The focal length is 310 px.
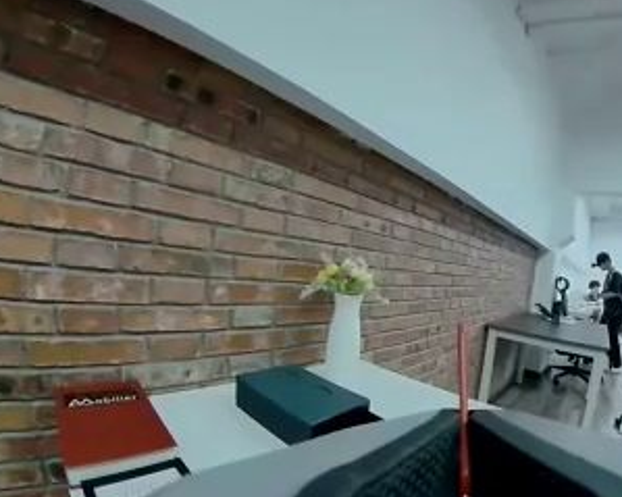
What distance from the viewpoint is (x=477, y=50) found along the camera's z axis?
45.00 inches

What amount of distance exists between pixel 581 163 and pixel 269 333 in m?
3.326

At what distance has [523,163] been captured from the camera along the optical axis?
1.652m

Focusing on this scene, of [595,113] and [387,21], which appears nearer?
[387,21]

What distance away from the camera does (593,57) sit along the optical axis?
172.6 centimetres

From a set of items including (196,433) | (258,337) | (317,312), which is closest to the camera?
(196,433)

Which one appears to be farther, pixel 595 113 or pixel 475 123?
pixel 595 113

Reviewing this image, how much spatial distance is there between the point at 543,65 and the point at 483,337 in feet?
7.420

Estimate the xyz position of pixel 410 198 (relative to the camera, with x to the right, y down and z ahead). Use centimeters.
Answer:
(37.5, -20.0, 118.6)

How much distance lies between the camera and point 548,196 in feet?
7.329

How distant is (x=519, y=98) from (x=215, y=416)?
6.857 ft

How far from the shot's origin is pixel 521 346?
248.7 centimetres

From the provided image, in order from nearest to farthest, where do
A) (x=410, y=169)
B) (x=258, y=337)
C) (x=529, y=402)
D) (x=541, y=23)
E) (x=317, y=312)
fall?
(x=258, y=337)
(x=317, y=312)
(x=410, y=169)
(x=541, y=23)
(x=529, y=402)

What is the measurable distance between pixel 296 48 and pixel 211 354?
69.7 centimetres

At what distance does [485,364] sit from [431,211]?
1.230m

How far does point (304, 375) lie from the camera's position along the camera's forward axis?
2.297ft

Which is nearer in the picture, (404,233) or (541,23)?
(404,233)

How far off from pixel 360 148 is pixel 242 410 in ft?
2.609

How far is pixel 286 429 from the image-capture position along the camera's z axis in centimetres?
53.9

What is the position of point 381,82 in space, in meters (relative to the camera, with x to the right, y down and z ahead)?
(0.166, -0.467, 0.824)

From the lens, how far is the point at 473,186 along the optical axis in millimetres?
1229

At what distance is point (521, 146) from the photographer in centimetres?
160.4

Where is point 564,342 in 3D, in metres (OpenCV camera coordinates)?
(1.410, 0.566, 1.354)
